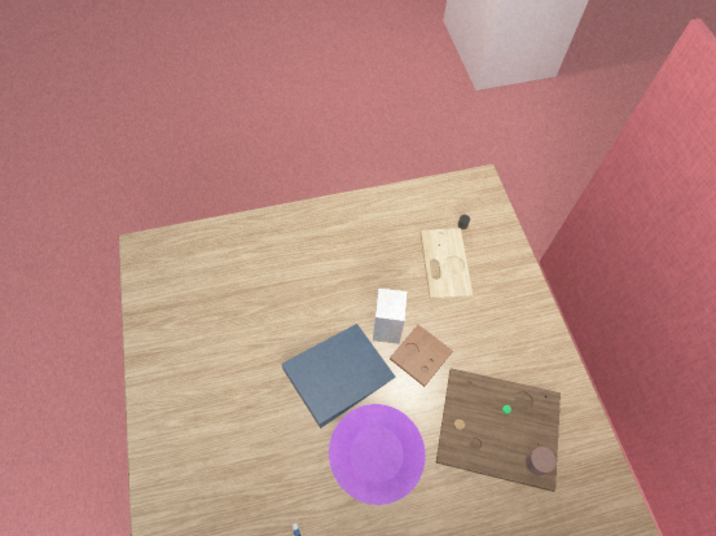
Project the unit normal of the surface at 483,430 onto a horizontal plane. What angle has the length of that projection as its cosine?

~90 deg

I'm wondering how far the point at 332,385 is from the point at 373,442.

~124 mm

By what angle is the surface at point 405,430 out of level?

~23 deg

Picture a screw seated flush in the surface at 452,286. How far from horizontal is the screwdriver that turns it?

~90 deg

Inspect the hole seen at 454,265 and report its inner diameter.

~43 mm

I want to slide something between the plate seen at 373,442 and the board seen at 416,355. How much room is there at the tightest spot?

~68 mm

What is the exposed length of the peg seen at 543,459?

~36 mm

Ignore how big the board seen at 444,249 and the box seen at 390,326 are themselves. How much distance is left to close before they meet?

~70 mm

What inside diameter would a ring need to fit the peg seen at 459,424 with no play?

~18 mm

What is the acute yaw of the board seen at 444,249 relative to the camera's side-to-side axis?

~86 deg

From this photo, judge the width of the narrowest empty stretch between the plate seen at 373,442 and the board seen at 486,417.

~22 mm

